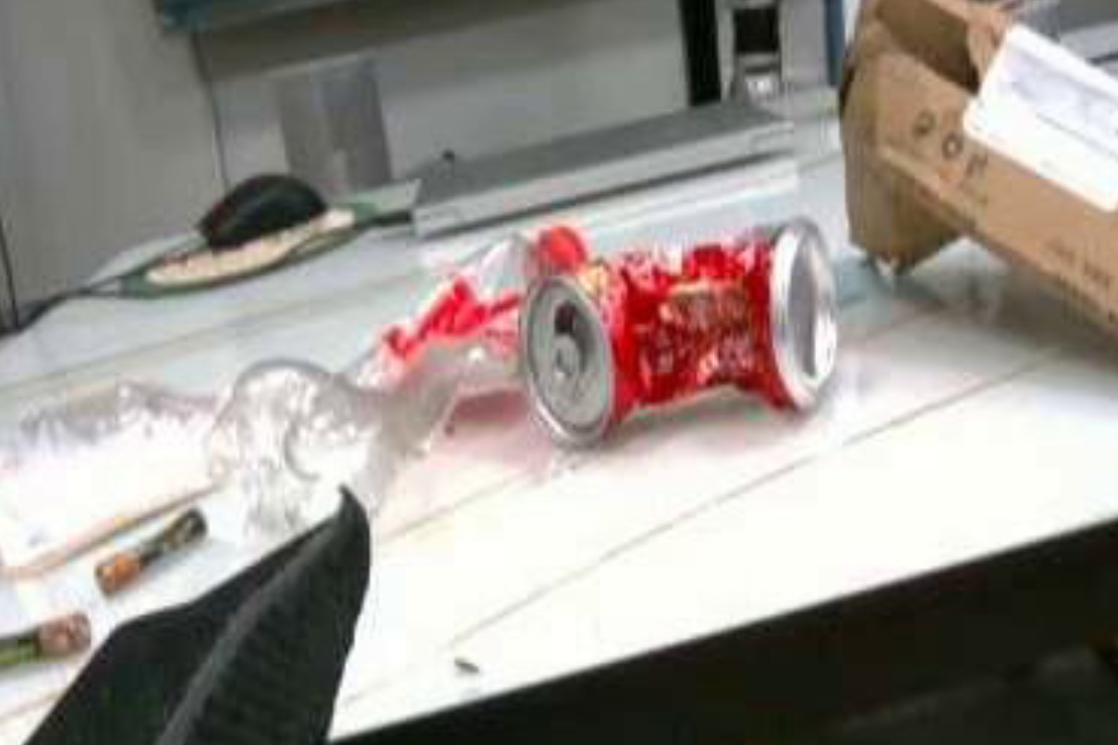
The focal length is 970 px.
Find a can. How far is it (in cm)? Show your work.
Pixel: (640, 328)
Edges: (524, 347), (834, 318)
Apparent span = sqrt((834 - 524)^2 + (347 - 318)^2) = 311 px
Actual span: about 12.9 cm
Distance from the camera = focal length * actual span / apparent span = 970 * 12.9 / 311 = 40.2 cm
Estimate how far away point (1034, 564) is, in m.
0.306
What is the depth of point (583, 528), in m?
0.352
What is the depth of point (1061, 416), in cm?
36.1
